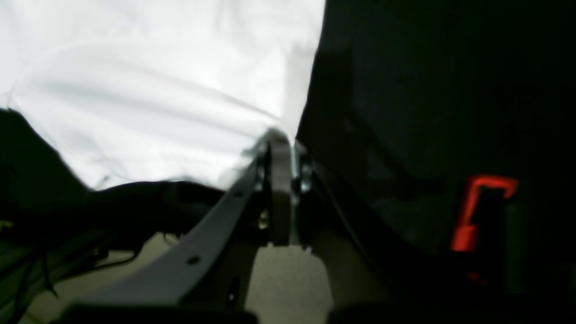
Quick one: how much further out is the point at (405, 15) than the point at (158, 64)? Tell me briefly. -> The front-to-back separation from the point at (158, 64) back to the point at (405, 15) is 23 millimeters.
Looking at this photo, what's the depth of the point at (473, 30)? Tell me briefly. -> The estimated depth of the point at (473, 30) from the camera is 157 millimeters.
What's the distance to the point at (82, 59) from the camera position? Tell me briefly. -> The depth of the point at (82, 59) is 126 millimeters.
